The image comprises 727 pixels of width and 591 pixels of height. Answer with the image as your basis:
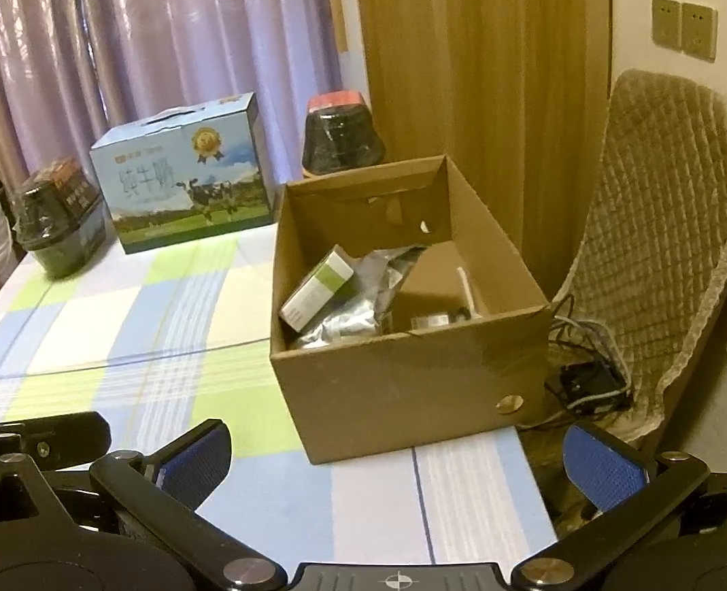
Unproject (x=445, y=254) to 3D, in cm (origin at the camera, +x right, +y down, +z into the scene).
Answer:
(10.8, -5.5, 67.2)

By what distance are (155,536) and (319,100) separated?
0.777 m

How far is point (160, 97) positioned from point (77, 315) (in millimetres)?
1114

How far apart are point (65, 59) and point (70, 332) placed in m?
1.253

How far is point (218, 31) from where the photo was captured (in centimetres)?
142.5

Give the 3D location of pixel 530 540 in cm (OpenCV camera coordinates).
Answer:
(12.2, 18.4, 33.6)

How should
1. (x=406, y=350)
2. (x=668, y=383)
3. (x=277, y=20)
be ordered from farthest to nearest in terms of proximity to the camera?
(x=277, y=20), (x=668, y=383), (x=406, y=350)

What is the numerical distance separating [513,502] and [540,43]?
828mm

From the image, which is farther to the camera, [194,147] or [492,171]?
[492,171]

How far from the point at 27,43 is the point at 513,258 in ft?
5.870

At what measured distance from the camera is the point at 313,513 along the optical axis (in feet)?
1.280

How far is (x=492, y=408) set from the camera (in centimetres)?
41.1

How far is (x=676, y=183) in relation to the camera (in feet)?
2.228

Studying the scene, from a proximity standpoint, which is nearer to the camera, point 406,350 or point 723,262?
point 406,350

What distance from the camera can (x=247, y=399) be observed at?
0.511 meters

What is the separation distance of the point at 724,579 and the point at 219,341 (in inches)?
23.37

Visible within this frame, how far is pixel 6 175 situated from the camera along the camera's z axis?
1519 mm

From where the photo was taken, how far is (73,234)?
0.763 m

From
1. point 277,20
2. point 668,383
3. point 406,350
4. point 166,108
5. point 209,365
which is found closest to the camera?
point 406,350

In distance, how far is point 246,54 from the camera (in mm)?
1484

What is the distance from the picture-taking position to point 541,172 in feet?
3.278

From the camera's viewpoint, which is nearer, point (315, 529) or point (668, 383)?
point (315, 529)

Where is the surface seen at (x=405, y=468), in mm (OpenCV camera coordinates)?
(34, 146, 412)
